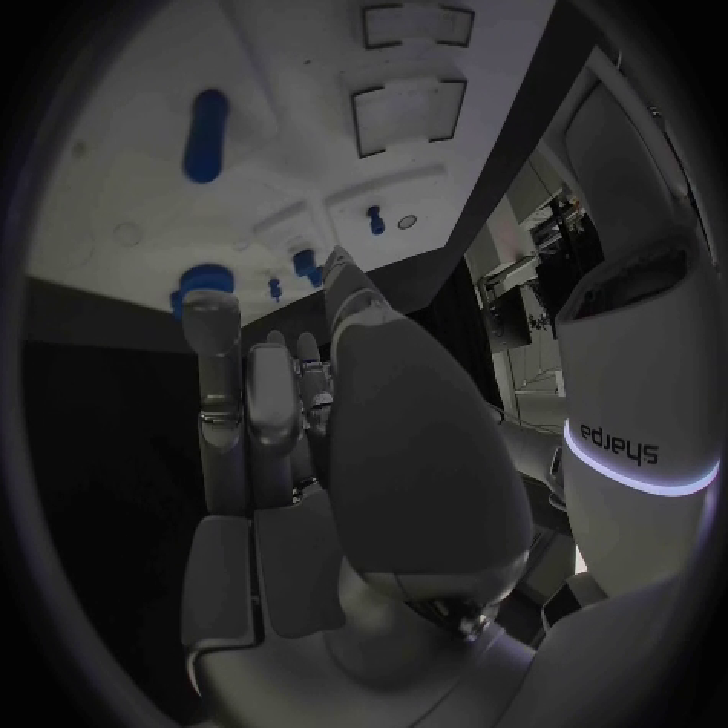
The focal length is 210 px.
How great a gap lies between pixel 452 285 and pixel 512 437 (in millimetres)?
984

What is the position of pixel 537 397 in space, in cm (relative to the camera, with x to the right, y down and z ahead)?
(300.8, 46.6, 284.7)

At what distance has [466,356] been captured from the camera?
126.3 cm

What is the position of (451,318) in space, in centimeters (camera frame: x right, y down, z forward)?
(56.5, -23.8, 126.0)

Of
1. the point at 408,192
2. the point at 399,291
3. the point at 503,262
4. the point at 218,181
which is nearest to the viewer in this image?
the point at 218,181

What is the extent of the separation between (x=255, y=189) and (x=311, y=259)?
92mm

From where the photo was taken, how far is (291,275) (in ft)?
0.792

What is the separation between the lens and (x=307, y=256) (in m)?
0.199

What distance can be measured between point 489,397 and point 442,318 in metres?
0.542

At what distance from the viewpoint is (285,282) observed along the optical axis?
25.2 centimetres

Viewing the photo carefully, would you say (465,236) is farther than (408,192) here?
Yes

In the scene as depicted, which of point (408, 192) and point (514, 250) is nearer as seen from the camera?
point (408, 192)

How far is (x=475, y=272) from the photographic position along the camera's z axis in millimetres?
1268

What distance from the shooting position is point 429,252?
0.310m

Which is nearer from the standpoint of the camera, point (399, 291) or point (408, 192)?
point (408, 192)

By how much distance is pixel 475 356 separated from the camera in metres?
1.260

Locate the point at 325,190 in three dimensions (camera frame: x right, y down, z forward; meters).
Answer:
(-0.030, -0.110, 0.141)

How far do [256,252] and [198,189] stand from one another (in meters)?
0.090

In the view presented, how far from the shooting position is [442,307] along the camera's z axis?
1.258 m

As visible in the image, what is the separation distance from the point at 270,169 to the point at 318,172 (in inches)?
1.36

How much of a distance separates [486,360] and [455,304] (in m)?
0.372

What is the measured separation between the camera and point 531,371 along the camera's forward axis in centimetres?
286.1

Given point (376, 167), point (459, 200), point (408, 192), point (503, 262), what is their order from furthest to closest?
point (503, 262) > point (459, 200) > point (408, 192) > point (376, 167)
